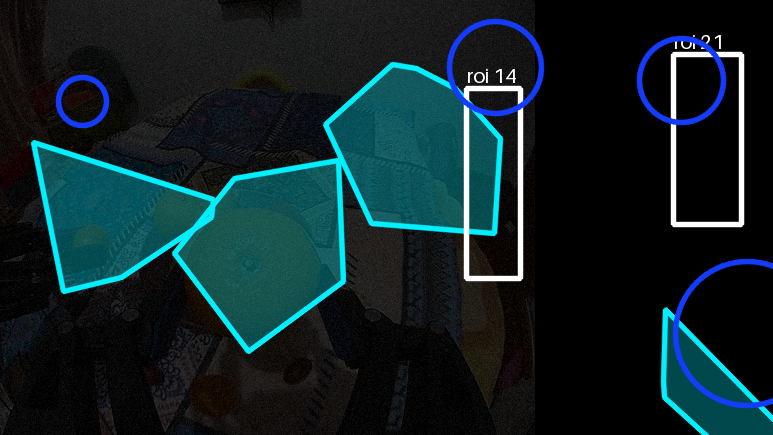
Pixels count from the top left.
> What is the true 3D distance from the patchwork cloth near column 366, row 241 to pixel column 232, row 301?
22.4 cm
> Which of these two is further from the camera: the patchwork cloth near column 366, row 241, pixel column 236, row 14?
pixel column 236, row 14
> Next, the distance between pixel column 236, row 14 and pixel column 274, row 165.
108.9 cm
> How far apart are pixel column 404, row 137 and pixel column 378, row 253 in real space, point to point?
28.0 cm
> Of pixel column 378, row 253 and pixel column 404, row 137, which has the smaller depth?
pixel column 378, row 253
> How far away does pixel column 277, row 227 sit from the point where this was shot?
9.9 cm
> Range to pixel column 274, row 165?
37.2 cm
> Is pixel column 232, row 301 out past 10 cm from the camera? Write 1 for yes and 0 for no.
0
